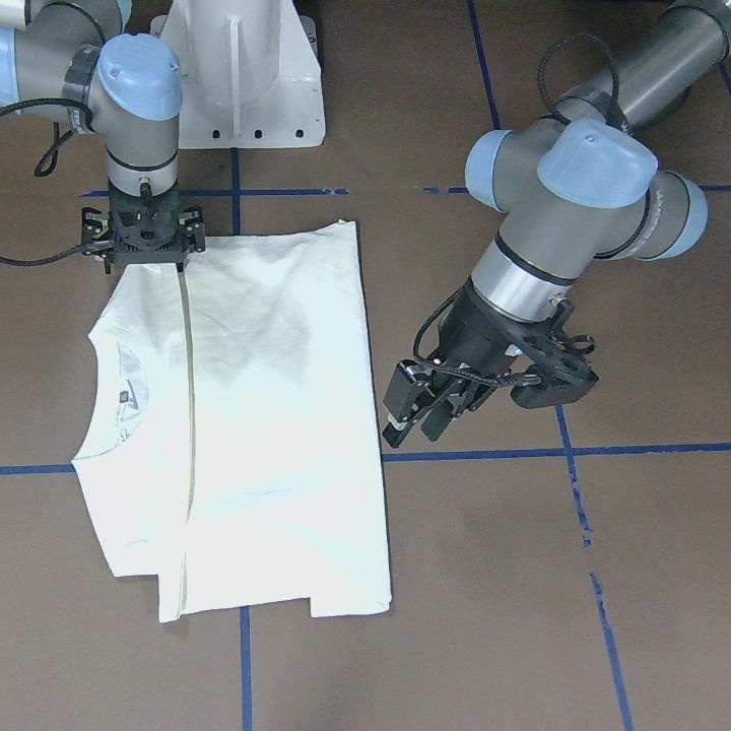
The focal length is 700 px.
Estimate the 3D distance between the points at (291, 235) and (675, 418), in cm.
54.6
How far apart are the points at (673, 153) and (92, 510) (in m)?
0.98
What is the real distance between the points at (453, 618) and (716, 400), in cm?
45.0
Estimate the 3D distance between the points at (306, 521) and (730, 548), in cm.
49.5
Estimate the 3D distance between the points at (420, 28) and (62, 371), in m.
0.80
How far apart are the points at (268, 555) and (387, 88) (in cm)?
74.3
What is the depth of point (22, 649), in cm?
73.9
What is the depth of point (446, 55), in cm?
112.9
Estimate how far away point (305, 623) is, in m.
0.76
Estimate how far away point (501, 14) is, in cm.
118.2
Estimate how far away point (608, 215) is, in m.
0.53
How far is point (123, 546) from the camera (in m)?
0.77
